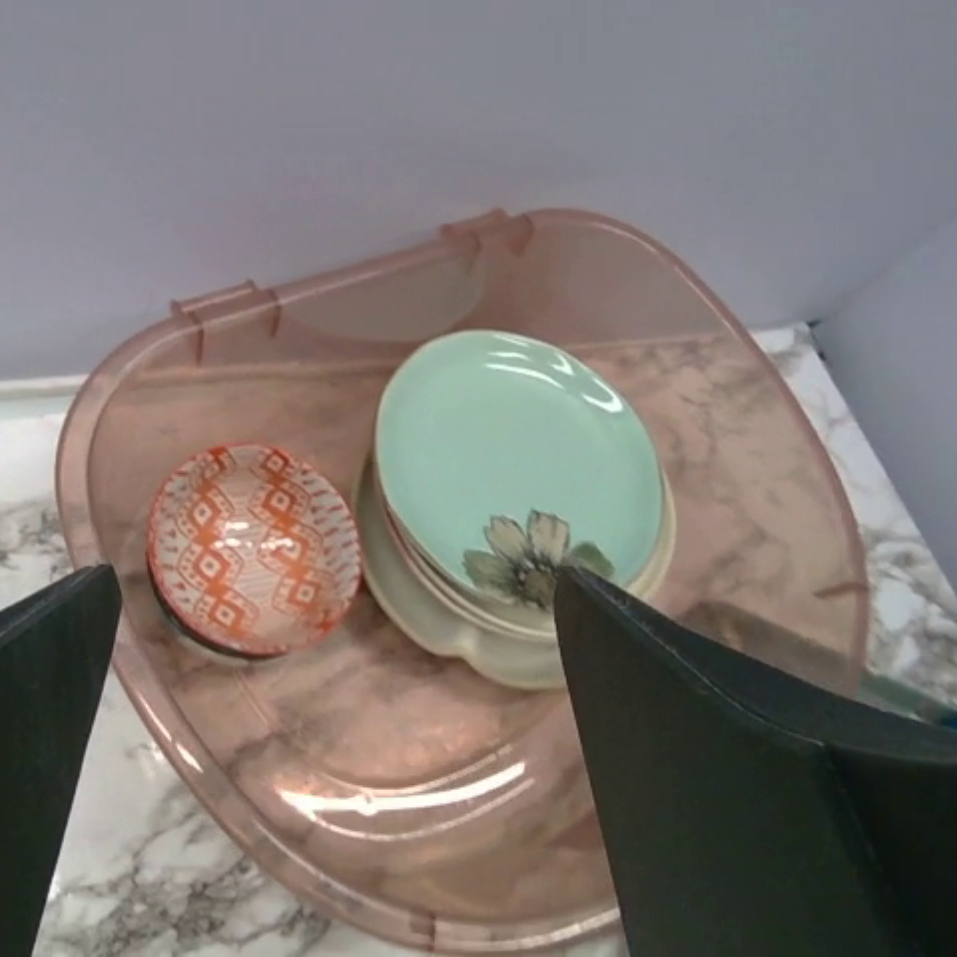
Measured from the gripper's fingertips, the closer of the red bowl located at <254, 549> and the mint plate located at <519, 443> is the red bowl.
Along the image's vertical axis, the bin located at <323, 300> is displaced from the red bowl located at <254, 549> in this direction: up.
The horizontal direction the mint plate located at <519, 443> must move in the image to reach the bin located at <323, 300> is left.
